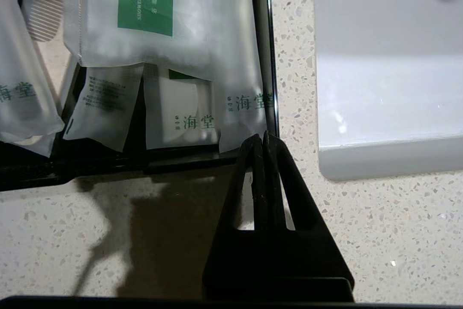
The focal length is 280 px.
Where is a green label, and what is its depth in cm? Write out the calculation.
Location: (145, 26)
Opposite edges: (117, 18), (172, 18)
Apparent size = 172 - 117 = 55 px
Real size: about 2.9 cm
Distance from the camera = focal length * real size / apparent size = 280 * 2.9 / 55 = 14.8 cm
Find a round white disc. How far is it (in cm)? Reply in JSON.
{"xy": [177, 109], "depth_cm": 18.0}
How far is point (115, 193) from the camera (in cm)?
20.5
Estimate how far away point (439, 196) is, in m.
0.236
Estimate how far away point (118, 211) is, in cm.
20.7
